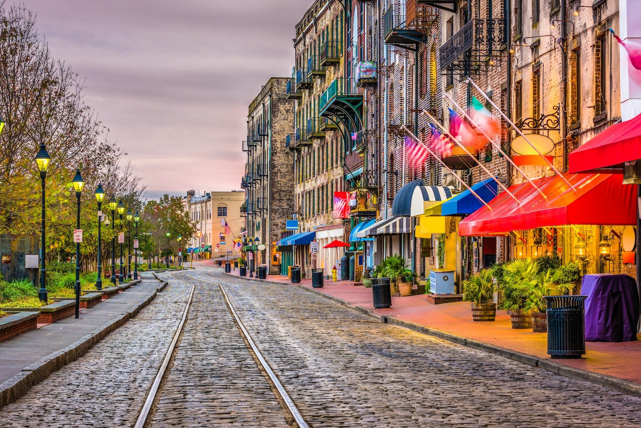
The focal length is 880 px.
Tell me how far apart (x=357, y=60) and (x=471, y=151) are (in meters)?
26.2

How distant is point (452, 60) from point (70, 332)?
56.3 feet

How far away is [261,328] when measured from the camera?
22.5m

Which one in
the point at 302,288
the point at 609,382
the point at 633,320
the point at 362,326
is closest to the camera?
the point at 609,382

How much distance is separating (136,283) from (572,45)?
40.1 metres

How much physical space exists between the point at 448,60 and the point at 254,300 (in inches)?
502

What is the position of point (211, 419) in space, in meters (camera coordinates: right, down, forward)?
(-1.18, 2.23, 9.55)

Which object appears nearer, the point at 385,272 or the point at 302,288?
the point at 385,272

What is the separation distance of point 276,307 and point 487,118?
11882mm

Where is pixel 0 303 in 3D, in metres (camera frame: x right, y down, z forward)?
(-7.98, 2.24, 21.80)

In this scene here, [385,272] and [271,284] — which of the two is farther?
[271,284]

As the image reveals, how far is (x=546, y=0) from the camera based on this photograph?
23.9m

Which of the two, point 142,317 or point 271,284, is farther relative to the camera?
point 271,284

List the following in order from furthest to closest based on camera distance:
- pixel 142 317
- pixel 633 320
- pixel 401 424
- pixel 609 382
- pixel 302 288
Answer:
1. pixel 302 288
2. pixel 142 317
3. pixel 633 320
4. pixel 609 382
5. pixel 401 424

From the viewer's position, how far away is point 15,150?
26987 mm

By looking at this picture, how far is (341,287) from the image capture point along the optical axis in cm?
4646

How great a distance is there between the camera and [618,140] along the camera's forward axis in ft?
49.5

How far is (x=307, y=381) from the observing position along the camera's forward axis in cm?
1260

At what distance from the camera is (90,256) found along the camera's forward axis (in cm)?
5782

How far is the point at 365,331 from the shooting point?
70.0ft

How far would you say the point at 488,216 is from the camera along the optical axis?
950 inches

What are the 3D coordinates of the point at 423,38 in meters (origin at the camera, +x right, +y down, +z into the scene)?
(4.46, -7.58, 37.99)

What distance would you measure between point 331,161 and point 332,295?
24.5 metres
